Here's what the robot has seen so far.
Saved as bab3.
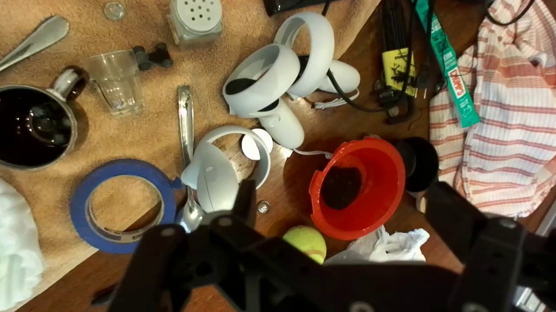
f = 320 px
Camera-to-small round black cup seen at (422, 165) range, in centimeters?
50.2

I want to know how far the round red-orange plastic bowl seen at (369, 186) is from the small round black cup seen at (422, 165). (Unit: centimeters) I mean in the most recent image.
9.2

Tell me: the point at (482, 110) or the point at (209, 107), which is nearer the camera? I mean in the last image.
point at (209, 107)

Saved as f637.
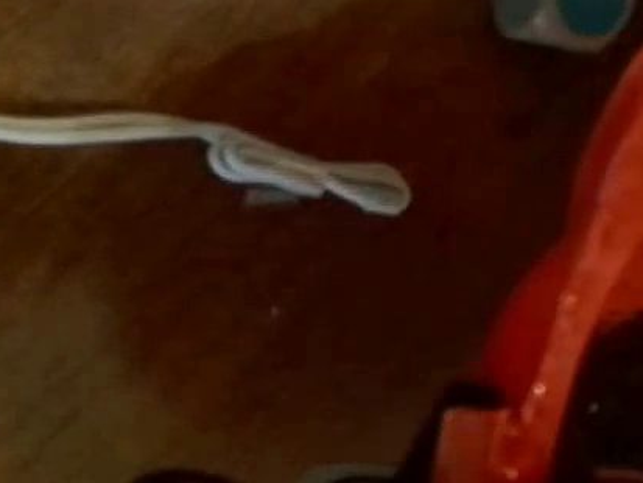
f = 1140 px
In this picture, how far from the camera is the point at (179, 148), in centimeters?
21.7

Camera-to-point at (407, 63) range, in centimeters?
23.2

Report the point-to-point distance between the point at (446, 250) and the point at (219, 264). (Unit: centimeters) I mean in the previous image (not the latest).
59.1

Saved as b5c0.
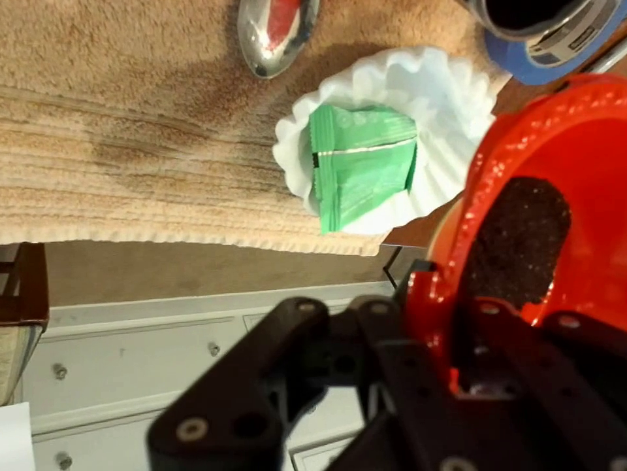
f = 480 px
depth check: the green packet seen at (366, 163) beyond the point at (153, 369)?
nope

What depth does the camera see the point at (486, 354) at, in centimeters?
10.9

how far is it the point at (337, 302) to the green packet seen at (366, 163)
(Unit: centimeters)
177.6

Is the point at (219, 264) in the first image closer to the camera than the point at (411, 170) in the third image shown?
yep

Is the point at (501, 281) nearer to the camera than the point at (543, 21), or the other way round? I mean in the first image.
point at (501, 281)

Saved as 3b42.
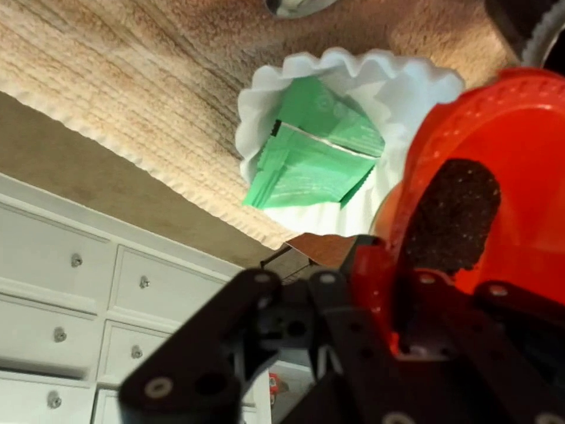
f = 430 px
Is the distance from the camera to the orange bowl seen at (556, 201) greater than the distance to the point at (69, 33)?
nope

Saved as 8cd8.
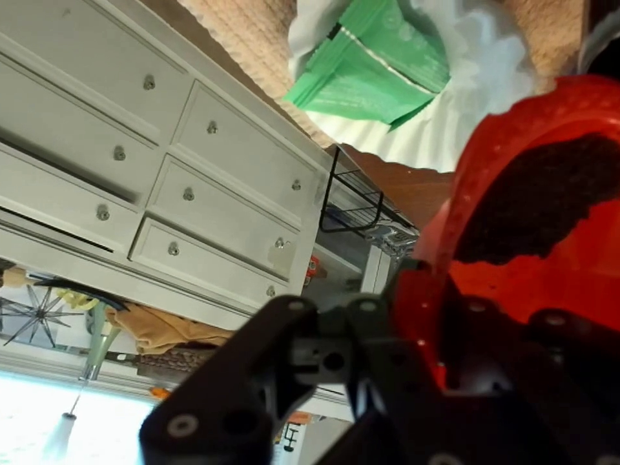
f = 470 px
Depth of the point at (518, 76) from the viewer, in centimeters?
21.7

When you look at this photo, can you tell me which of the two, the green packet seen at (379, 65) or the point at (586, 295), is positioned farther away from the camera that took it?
green packet seen at (379, 65)

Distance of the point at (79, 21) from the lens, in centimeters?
147.7

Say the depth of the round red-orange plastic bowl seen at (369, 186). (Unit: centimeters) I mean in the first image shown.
49.0

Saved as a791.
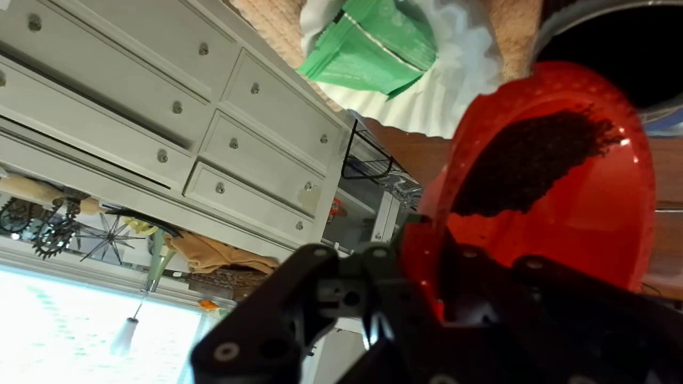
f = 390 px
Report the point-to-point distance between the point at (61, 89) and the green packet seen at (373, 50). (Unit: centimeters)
137.3

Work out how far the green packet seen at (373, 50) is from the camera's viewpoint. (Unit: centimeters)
27.4

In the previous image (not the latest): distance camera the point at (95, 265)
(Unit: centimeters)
151.5

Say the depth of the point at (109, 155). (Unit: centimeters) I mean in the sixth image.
136.1

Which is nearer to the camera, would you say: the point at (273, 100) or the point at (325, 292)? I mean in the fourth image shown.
point at (325, 292)

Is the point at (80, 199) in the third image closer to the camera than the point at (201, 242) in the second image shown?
nope

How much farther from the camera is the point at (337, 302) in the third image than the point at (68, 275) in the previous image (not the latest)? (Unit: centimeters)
59.8

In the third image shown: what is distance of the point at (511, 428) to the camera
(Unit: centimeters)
8.4

